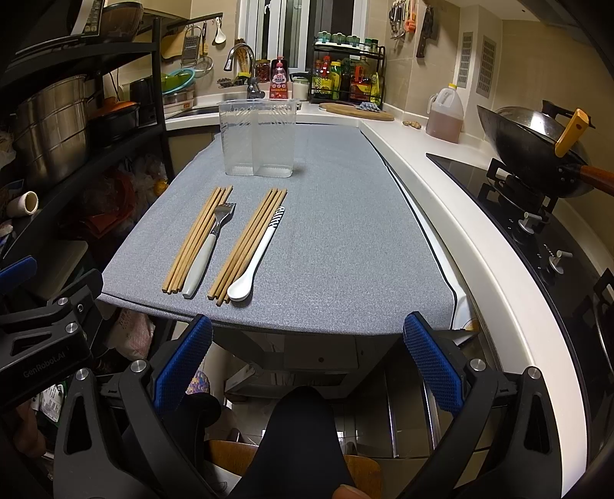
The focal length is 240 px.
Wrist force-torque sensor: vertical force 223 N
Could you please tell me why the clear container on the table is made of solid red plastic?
It isn't red; it's transparent.

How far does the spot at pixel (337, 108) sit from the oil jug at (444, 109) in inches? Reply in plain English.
The real-world distance between the oil jug at (444, 109) and the spot at pixel (337, 108) is approximately 18.2 inches.

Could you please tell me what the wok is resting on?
The wok is on the black stove at the right.

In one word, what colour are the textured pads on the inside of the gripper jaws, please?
Blue

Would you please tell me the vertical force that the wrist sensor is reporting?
223 N

